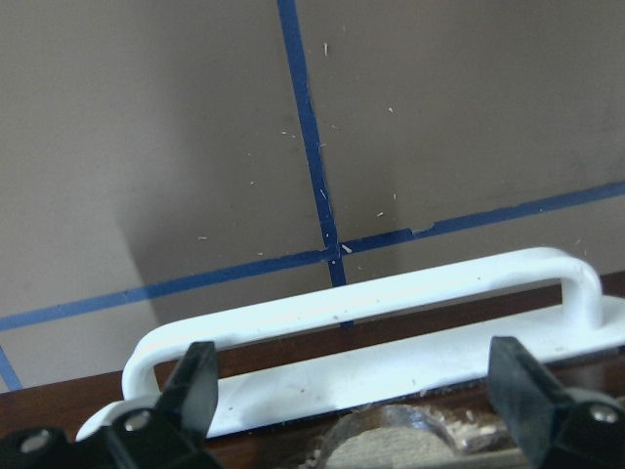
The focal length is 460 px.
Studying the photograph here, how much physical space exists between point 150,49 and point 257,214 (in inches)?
4.42

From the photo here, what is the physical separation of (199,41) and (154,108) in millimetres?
46

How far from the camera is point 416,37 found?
0.264 metres

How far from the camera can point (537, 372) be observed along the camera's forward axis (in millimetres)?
118

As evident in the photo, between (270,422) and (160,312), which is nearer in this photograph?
(270,422)

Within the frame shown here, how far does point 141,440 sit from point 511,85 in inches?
10.84

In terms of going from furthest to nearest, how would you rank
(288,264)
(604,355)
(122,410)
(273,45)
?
(288,264) > (273,45) > (604,355) > (122,410)

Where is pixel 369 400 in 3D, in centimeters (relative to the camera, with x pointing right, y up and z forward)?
(1.9, -6.5, 17.9)

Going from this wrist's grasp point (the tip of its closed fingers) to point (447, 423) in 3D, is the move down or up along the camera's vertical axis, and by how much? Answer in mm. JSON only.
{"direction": "down", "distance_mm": 31}

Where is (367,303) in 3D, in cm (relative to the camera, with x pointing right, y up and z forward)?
(1.7, -2.5, 16.1)

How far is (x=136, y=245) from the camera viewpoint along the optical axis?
29.3 cm

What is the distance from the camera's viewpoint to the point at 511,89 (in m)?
0.280

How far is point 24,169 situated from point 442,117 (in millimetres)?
254

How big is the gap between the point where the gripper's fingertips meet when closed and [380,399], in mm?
35

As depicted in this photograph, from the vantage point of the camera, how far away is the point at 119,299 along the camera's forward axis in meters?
0.305

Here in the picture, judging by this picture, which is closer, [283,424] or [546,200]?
[283,424]

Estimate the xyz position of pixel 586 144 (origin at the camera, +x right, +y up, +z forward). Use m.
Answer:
(0.173, 0.058, 0.296)

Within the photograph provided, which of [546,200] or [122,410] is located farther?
[546,200]

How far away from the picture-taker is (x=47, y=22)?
0.802ft

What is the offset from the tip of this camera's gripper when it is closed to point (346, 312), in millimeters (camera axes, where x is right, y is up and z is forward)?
(-2, 11, 1)

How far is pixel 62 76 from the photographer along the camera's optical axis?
25.4 cm

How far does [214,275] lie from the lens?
0.305 m

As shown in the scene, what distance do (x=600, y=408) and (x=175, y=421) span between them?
0.095m

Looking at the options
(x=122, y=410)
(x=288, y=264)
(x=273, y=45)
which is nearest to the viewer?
(x=122, y=410)

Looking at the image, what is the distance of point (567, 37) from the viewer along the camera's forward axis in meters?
0.272

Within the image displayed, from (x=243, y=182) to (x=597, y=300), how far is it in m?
0.198

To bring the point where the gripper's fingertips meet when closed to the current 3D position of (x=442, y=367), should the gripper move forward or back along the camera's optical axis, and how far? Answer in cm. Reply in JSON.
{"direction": "forward", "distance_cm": 2.2}
